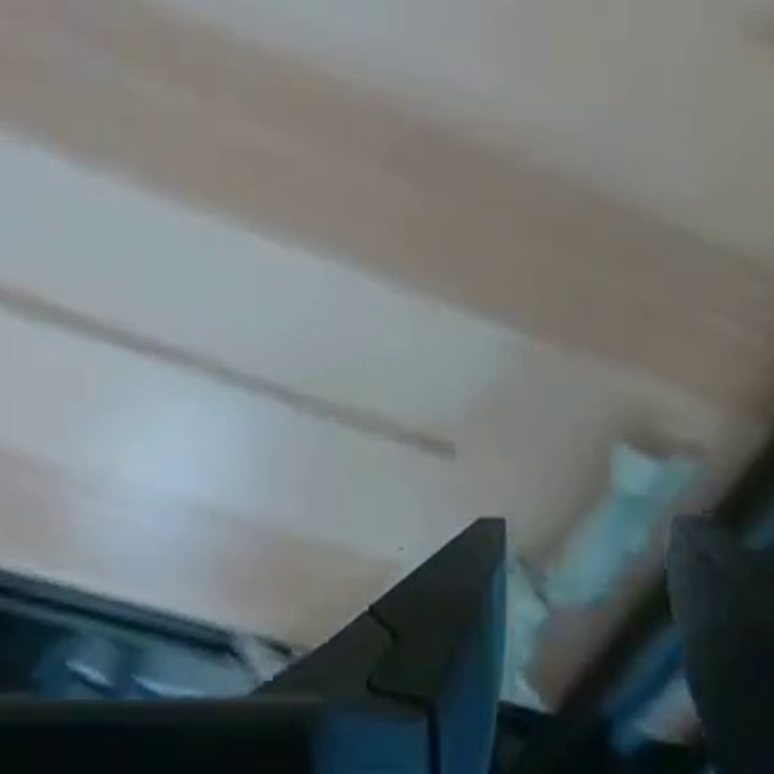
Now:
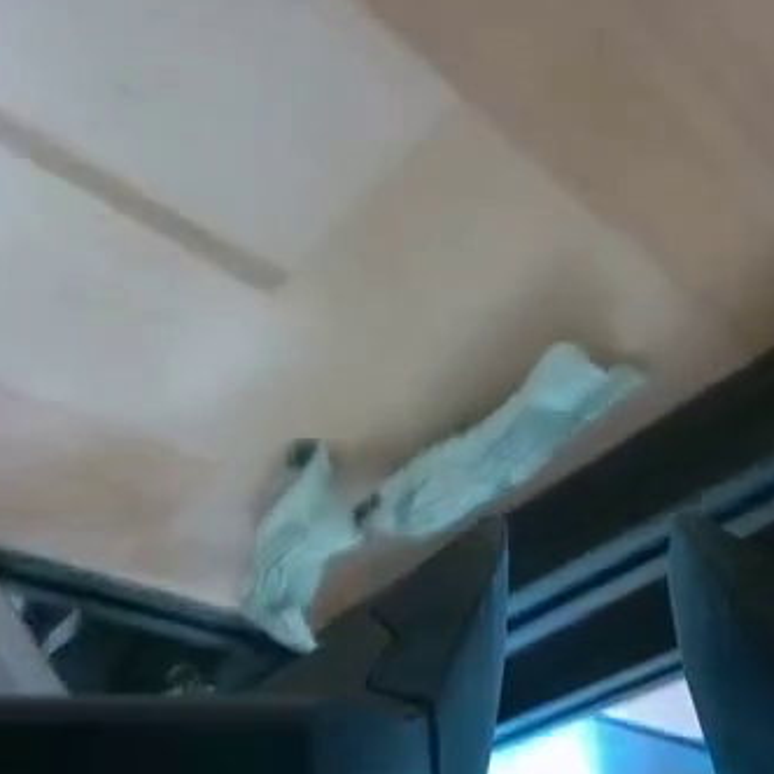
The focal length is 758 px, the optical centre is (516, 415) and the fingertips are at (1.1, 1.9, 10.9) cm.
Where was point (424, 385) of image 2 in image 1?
[551, 493]
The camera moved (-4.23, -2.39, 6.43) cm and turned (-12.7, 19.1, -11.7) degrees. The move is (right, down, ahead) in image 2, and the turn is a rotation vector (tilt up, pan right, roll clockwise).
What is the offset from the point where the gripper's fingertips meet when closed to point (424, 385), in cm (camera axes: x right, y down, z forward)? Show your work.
Same point in image 1: (551, 493)
Lens distortion: small
With the camera's turn undone = (551, 493) rotated by (12.7, -19.1, 11.7) degrees = (293, 302)
Shift in x = 293 - 424 = -131 px
Pixels from centre = 293 - 516 = -223 px
Depth = (focal length × move right - pixels from centre × move ahead) / shift = (758 × (-4.23) - (-223) × 6.43) / (-131) = (-3206.34 - (-1433.89)) / (-131) = -1772.45 / (-131) = 13.5 cm
Right of the camera = (x - centre x) × depth / focal length = (424 - 516) × 13.5 / 758 = -1.6 cm
Down from the camera = (y - centre y) × depth / focal length = (385 - 415) × 13.5 / 758 = -0.5 cm
From the fingertips = (right, down, depth) - fingertips = (-1.6, -0.5, 13.5) - (1.1, 1.9, 10.9) = (-2.7, -2.4, 2.6) cm
Is that point where the fingertips would close? no
